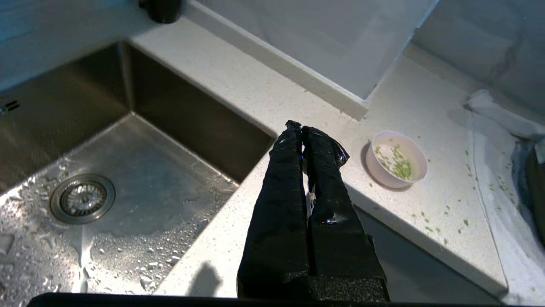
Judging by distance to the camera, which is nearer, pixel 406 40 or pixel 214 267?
pixel 214 267

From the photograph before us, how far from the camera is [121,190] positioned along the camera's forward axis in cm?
61.6

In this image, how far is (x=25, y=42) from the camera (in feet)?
1.66

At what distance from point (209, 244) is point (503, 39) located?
93.9 cm

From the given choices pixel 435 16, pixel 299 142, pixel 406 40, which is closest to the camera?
pixel 299 142

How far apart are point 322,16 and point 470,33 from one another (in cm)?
54.5

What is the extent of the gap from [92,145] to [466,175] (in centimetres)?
86.8

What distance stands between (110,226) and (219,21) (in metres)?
0.51

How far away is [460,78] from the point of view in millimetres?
862

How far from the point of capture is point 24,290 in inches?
18.82

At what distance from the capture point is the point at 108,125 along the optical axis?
0.69 meters

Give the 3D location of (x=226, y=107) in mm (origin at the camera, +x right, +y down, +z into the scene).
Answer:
(-93, -101, 569)

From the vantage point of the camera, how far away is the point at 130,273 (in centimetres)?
53.3

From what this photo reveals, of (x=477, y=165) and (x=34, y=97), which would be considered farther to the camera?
(x=477, y=165)

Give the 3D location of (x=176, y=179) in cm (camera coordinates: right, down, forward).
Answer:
(-22.8, 5.3, 66.6)

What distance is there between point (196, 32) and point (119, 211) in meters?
0.44

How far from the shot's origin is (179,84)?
59.8cm

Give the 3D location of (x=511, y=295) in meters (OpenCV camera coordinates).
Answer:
(0.418, 0.241, 0.482)

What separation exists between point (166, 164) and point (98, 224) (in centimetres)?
19.2

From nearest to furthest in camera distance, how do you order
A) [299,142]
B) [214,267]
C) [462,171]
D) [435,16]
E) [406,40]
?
[299,142]
[214,267]
[406,40]
[462,171]
[435,16]

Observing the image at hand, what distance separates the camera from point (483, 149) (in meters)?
0.70

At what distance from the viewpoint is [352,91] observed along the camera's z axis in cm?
60.4
